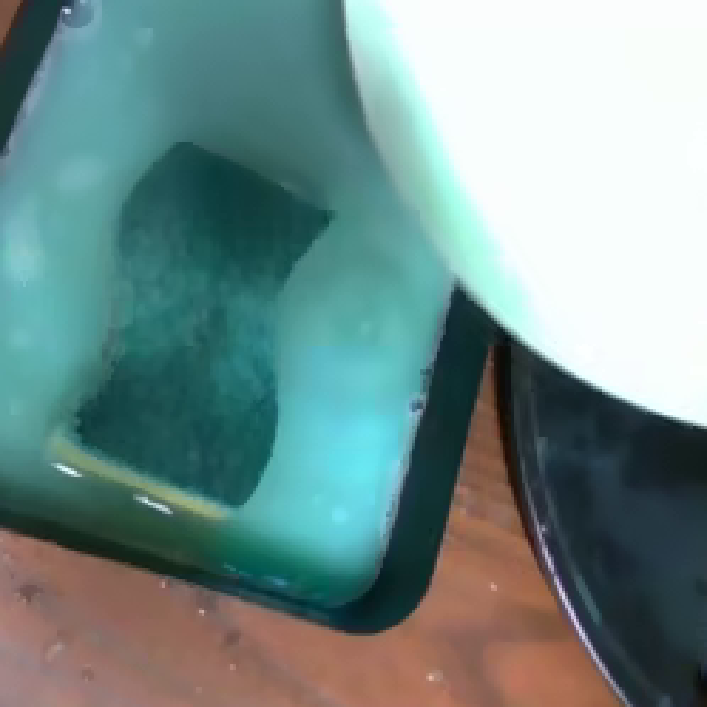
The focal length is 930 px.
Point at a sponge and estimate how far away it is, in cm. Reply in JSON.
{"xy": [174, 427], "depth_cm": 31.9}
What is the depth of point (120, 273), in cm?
32.3
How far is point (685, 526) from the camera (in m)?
0.374
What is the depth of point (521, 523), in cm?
35.8
